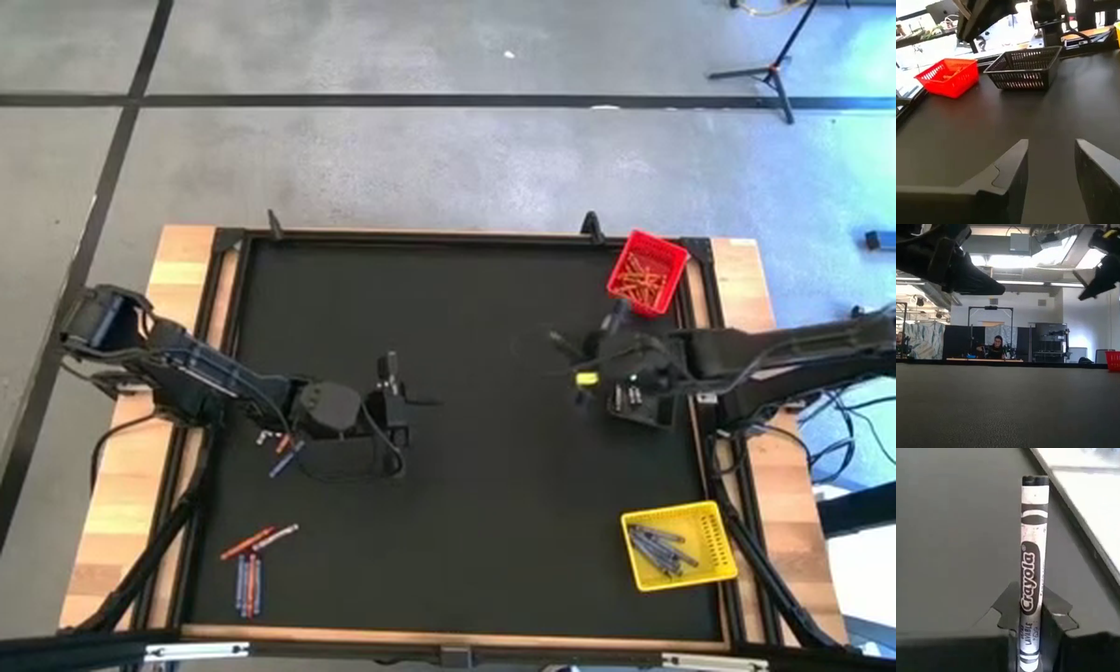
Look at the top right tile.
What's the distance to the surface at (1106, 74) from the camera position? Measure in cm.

Estimated at 39.7 cm.

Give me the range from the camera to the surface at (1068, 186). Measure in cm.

23.7 cm.

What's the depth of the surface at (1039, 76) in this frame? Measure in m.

I'd say 0.399 m.

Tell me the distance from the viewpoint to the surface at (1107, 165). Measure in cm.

It's 6.9 cm away.

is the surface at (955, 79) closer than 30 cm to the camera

no

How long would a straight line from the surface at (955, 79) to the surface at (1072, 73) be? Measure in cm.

My estimate is 27.2 cm.

